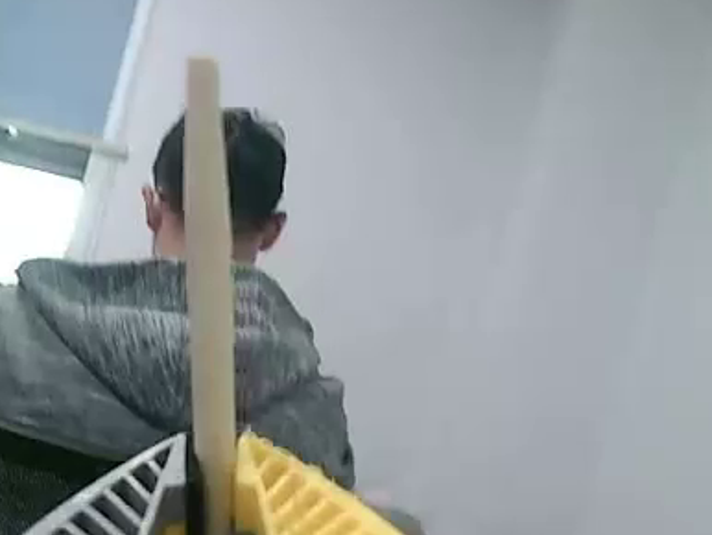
I want to know how far the spot at pixel (677, 307) is from the camera. I need it in feet. Looks like 5.0 ft.
distance from the spot at pixel (11, 13) to the spot at pixel (360, 96) in feet? That's roughly 2.8 ft.
Please tell me the depth of the spot at pixel (685, 82) as seen from the camera. I need it in feet. About 5.6 ft.
The spot at pixel (11, 13) is how far from the camera in feet? That's 6.3 ft.
